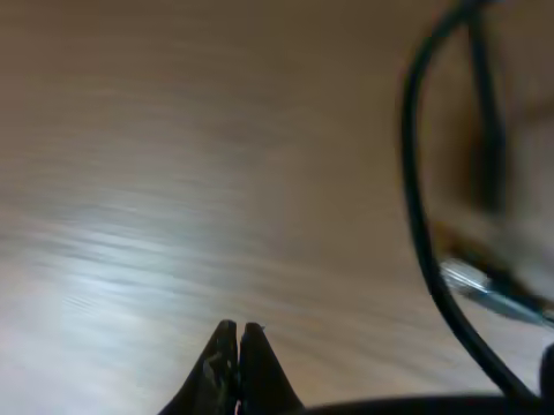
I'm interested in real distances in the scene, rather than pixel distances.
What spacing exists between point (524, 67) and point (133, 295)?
0.574 feet

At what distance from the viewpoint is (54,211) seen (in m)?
0.179

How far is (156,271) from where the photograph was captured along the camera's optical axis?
0.169 meters

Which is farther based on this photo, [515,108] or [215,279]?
[215,279]

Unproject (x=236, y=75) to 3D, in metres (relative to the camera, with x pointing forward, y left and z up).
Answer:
(0.130, 0.014, 0.046)

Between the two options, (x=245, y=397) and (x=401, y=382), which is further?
(x=401, y=382)

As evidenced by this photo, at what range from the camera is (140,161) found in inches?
6.04

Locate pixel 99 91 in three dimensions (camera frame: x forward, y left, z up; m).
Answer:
(0.149, 0.073, 0.048)

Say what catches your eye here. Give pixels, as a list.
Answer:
- black cord (419,208)

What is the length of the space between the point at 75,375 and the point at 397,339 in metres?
0.188

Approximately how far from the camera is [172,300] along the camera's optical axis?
171mm

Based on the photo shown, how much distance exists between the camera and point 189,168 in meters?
0.147

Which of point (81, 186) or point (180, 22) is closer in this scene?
point (180, 22)

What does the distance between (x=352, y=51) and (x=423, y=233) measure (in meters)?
0.062

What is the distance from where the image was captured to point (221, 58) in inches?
5.10

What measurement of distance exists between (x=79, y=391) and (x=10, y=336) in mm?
58

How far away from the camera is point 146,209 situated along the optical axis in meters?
0.160

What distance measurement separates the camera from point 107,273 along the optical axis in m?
0.179
